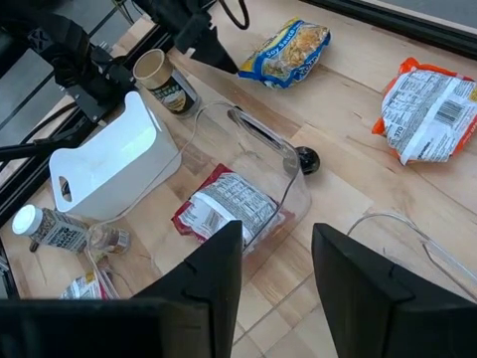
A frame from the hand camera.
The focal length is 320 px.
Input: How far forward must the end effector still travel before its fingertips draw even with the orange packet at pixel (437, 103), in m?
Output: Around 0.280 meters
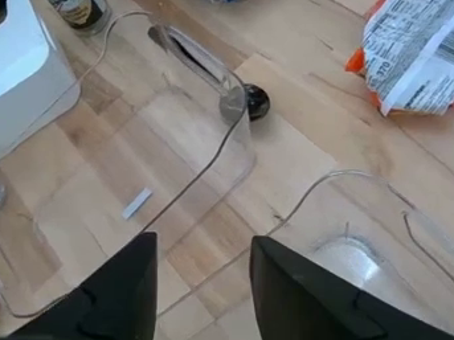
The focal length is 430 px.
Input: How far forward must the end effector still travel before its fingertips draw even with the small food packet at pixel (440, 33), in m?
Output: Around 0.280 meters
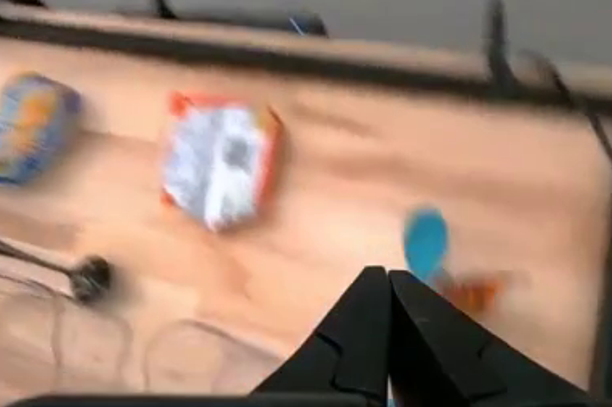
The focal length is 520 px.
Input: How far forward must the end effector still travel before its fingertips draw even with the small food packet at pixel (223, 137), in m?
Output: Around 0.370 meters
